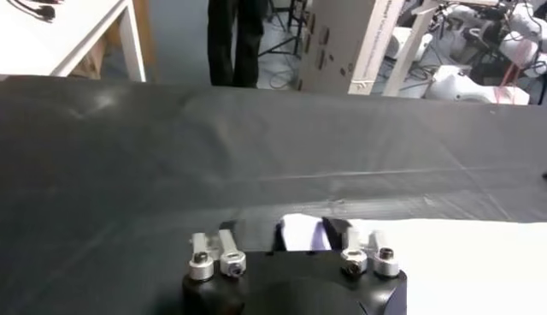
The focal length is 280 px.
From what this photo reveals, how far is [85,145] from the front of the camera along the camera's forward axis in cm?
26.4

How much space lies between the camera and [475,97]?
1730 mm

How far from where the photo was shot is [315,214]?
243 millimetres

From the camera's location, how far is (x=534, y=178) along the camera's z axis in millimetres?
320

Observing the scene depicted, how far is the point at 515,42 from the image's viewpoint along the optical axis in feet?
5.069

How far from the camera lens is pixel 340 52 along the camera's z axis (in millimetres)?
1249

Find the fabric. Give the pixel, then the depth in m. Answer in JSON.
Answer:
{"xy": [300, 233], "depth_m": 0.243}

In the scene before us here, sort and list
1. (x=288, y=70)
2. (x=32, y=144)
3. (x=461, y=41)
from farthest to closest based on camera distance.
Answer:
(x=461, y=41) > (x=288, y=70) > (x=32, y=144)

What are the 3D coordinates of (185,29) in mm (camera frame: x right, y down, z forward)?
(-797, -1165, 2527)

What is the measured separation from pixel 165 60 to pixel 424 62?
231.2 centimetres

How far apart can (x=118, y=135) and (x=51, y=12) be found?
0.336 metres

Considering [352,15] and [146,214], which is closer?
[146,214]

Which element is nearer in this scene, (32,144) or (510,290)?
(510,290)

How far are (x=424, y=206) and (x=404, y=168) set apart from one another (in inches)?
1.99

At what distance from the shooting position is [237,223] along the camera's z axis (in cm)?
22.6

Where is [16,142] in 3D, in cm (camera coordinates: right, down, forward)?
(-23.7, -1.5, 25.6)

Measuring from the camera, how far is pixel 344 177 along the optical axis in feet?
0.917

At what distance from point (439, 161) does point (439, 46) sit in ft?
11.052
